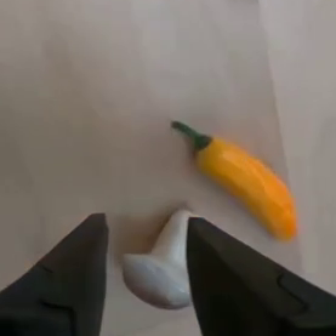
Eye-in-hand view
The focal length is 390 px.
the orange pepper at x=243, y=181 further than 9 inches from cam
no
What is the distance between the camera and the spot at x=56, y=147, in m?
0.136 meters
